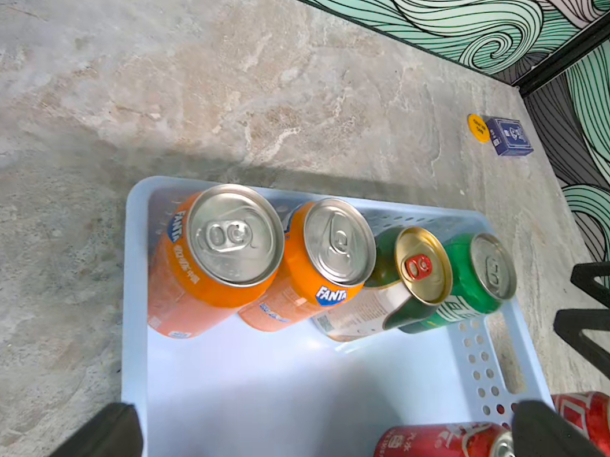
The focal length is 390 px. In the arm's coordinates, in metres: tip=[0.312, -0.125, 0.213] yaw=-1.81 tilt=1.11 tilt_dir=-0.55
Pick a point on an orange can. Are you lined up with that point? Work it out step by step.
Orange can: pixel (218, 255)
Spot straight below the gripper: (157, 443)
Gap right in the picture ≈ -0.008 m, after correcting for the viewing angle (in raw pixels, the point is right of the landing spot)
Gap up in the picture ≈ 0.075 m
Picture right, in the arm's axes = (cos(yaw), sin(yaw)) = (cos(-1.81), sin(-1.81)) = (-0.237, -0.972)
Picture up, in the arm's axes = (-sin(yaw), cos(yaw)) = (0.972, -0.237)
Move = gap right · picture right + gap up · picture up = -0.008 · (-0.237, -0.972) + 0.075 · (0.972, -0.237) = (0.075, -0.010) m
Goal = tip + move = (0.312, -0.125) + (0.075, -0.010) = (0.387, -0.135) m
Length of the move = √(0.075² + (-0.010)²) = 0.076 m
Lined up (within 0.02 m)? 0.076 ≥ 0.02, so no
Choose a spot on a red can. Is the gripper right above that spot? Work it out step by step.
Red can: pixel (599, 414)
Spot straight below the gripper: (157, 443)
Gap right in the picture ≈ 0.336 m
Gap up in the picture ≈ 0.020 m
Picture right, in the arm's axes = (cos(yaw), sin(yaw)) = (cos(-1.81), sin(-1.81)) = (-0.237, -0.972)
Picture up, in the arm's axes = (-sin(yaw), cos(yaw)) = (0.972, -0.237)
Move = gap right · picture right + gap up · picture up = 0.336 · (-0.237, -0.972) + 0.020 · (0.972, -0.237) = (-0.060, -0.331) m
Goal = tip + move = (0.312, -0.125) + (-0.060, -0.331) = (0.252, -0.456) m
Length of the move = √((-0.060)² + (-0.331)²) = 0.336 m
Lined up (within 0.02 m)? 0.336 ≥ 0.02, so no
